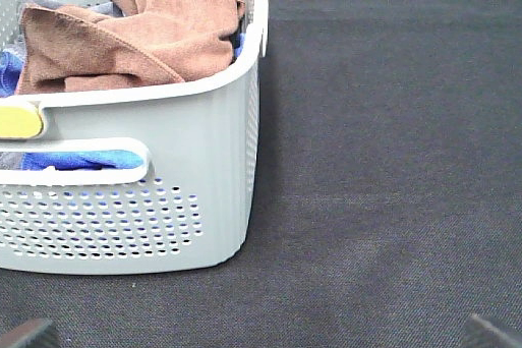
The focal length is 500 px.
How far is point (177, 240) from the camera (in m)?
0.384
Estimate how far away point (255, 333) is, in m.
0.388
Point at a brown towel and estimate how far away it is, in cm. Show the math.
Location: (131, 46)
Edges: (26, 48), (230, 41)
Apparent size = √((230 - 26)² + (48 - 41)²) = 204 px
Real size ≈ 18.8 cm
Depth = focal length · real size / apparent size = 500 · 18.8 / 204 = 46.1 cm
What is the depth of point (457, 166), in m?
0.503
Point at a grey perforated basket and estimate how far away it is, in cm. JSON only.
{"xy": [141, 113], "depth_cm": 28.0}
